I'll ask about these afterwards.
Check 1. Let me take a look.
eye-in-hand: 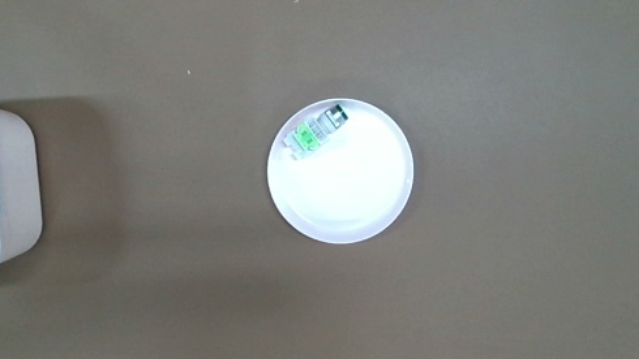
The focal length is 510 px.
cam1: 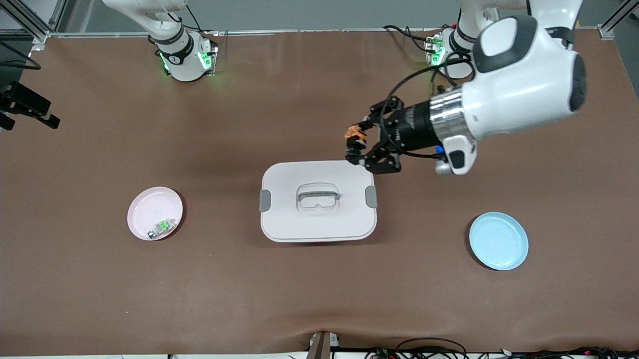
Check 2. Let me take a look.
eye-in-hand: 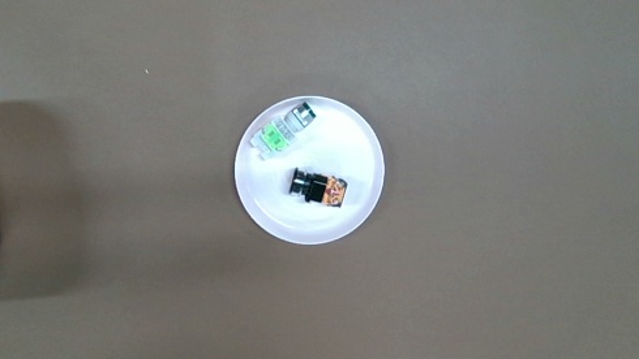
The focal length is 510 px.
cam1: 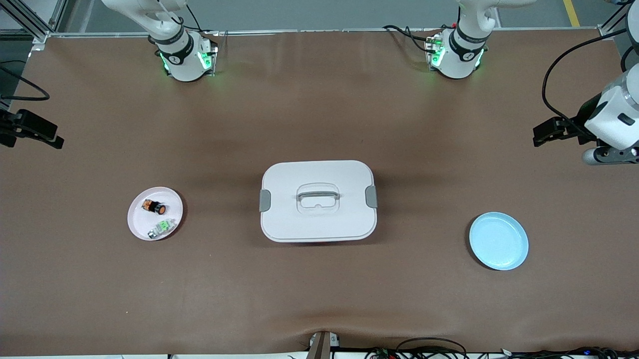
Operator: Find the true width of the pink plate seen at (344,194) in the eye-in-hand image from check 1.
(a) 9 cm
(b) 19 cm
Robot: (b) 19 cm
